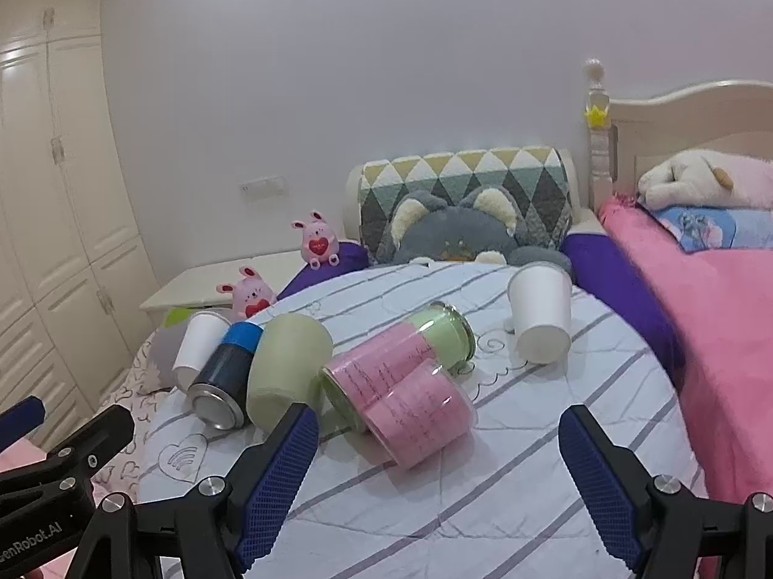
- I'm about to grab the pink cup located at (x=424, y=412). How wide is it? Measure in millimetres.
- Maybe 67 millimetres.
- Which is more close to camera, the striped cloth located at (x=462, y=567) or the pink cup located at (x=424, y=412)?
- Looks like the striped cloth.
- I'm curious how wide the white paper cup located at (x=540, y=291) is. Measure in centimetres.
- Maybe 5.6 centimetres.
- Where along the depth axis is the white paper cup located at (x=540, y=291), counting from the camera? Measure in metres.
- Roughly 0.354 metres.
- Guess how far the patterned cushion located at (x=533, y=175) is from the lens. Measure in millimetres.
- It's roughly 1054 millimetres from the lens.
